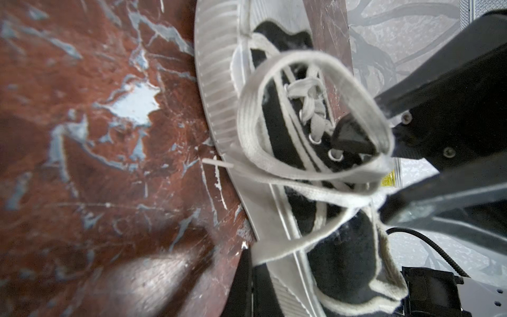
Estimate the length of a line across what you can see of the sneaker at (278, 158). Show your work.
True size ≈ 8.8 cm
Edge pixels: (214, 164), (392, 148)
Size in pixels = √((392 − 214)² + (164 − 148)²) = 179 px
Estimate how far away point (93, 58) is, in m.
0.065
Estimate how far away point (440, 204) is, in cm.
5.5
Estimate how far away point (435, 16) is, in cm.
42.8
